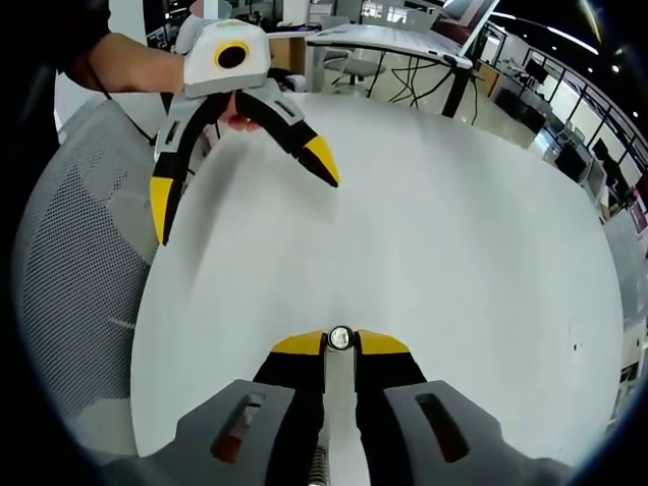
Operator: Which one is more distant from the lens: the point at 372,293 or the point at 514,238? Tell me briefly.
Robot: The point at 514,238, by depth.
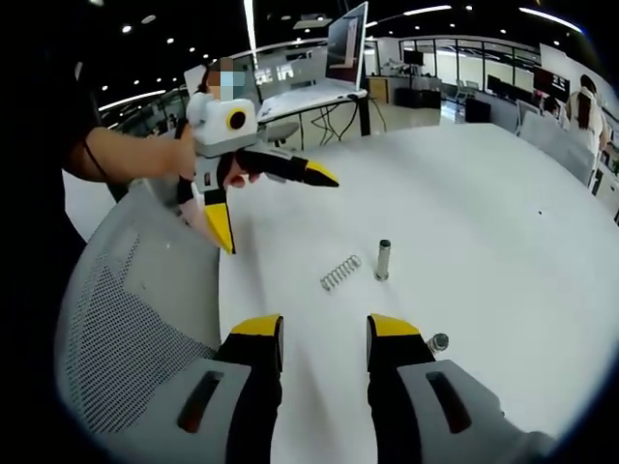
Operator: Which one is more distant from the lens: the point at 377,92 or the point at 306,390? Tell me briefly.
Robot: The point at 377,92, by depth.
